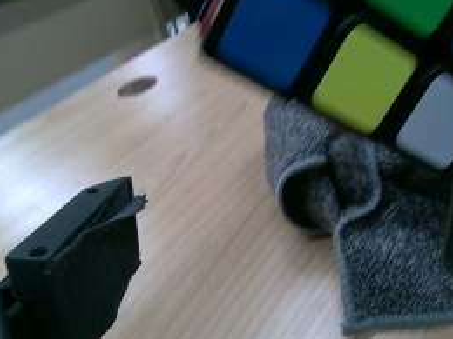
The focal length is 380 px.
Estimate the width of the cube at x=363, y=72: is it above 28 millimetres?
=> No.
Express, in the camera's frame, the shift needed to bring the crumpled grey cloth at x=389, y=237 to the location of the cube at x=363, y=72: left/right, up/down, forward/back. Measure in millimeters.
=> 39 millimetres to the left, 49 millimetres up and 92 millimetres back.
